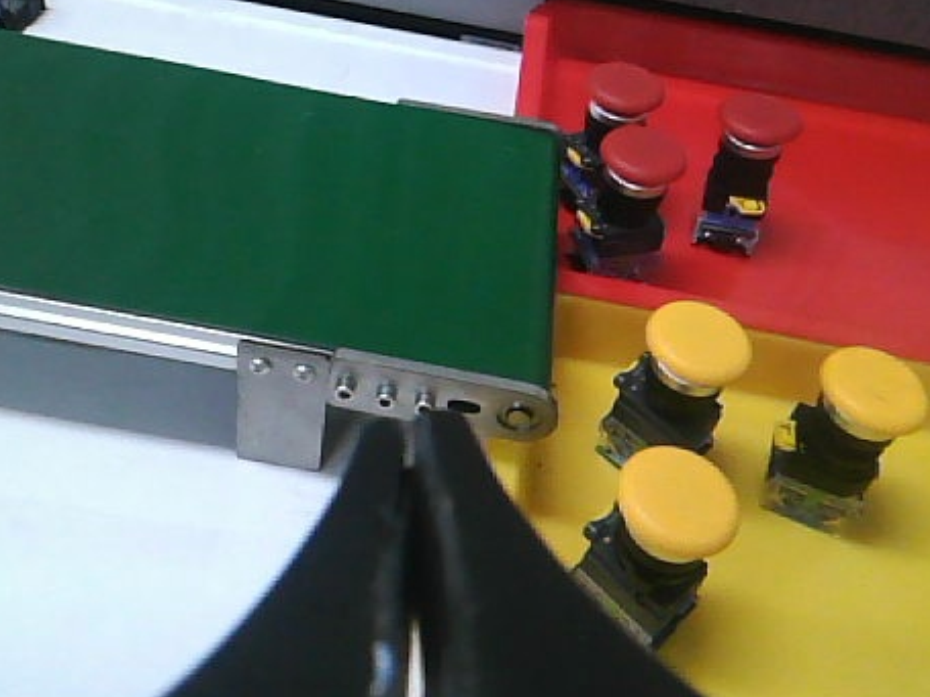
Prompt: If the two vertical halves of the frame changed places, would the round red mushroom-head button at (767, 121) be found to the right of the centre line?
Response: No

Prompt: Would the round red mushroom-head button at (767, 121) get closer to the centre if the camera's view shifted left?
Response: No

